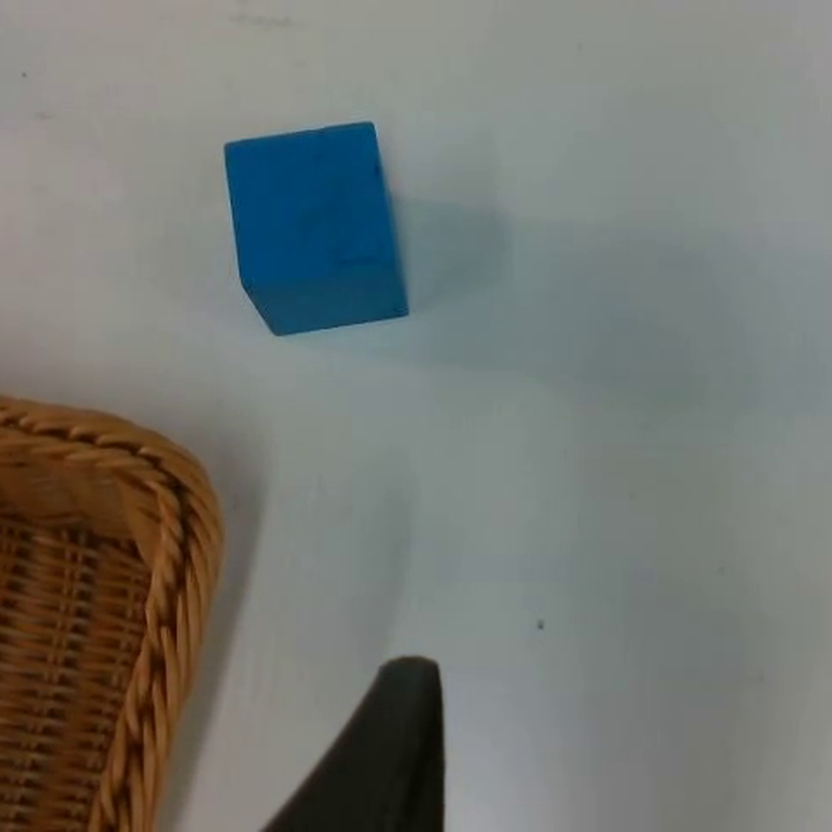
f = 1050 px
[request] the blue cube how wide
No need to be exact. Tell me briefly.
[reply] About 2 in across.
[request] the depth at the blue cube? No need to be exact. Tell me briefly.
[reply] Close to 13 in.
